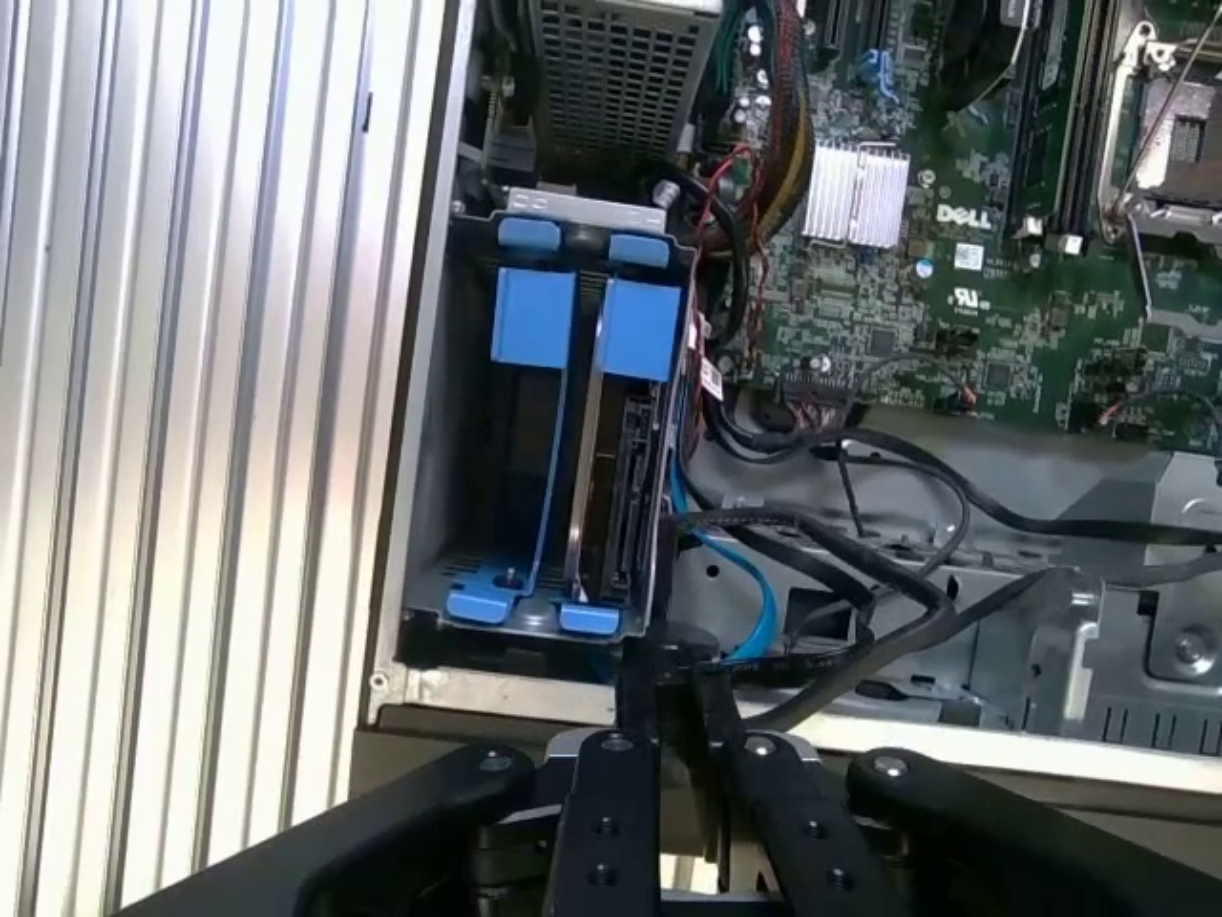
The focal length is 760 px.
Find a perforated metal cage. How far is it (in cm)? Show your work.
Location: (621, 62)
Edge pixels: (543, 81), (697, 81)
Size in the image = 697 - 543 = 154 px
Real size ≈ 5.1 cm
Depth = focal length × real size / size in the image = 760 × 5.1 / 154 = 25.2 cm
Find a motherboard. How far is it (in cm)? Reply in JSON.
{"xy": [1066, 306], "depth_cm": 35.3}
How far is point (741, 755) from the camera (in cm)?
10.9
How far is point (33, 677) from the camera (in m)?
0.353
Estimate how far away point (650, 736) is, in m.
0.114
